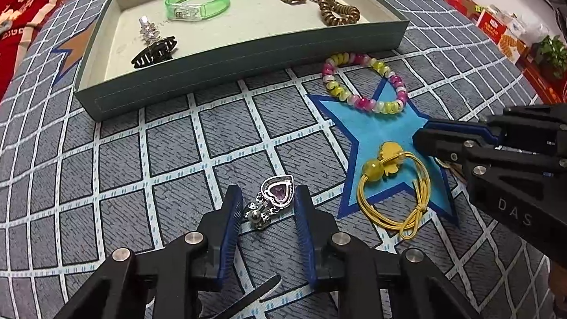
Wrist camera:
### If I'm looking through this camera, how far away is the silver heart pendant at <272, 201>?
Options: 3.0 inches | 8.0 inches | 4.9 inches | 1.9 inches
4.9 inches

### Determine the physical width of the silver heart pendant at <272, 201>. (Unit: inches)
0.7 inches

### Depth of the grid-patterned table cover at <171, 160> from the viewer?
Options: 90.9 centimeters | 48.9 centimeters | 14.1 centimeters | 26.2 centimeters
14.1 centimeters

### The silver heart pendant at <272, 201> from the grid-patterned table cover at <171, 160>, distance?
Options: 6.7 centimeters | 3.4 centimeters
6.7 centimeters

